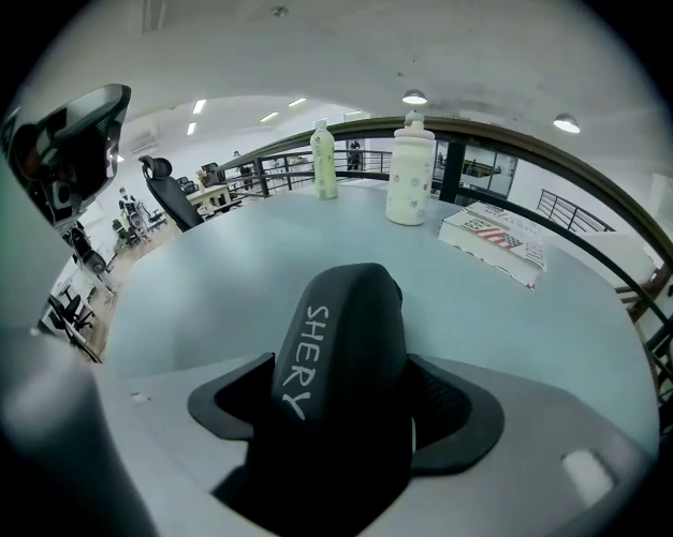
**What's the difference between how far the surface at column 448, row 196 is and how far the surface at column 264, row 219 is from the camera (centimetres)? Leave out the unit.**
13.5

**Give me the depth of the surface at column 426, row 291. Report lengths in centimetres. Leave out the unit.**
16.7

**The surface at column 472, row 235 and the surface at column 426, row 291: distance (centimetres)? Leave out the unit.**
13.6

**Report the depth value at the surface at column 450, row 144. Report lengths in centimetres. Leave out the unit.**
40.7

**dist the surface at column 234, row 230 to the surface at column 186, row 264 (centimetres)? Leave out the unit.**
13.2

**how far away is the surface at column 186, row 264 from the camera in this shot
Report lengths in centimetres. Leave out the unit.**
24.8

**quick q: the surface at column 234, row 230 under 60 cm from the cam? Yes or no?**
yes

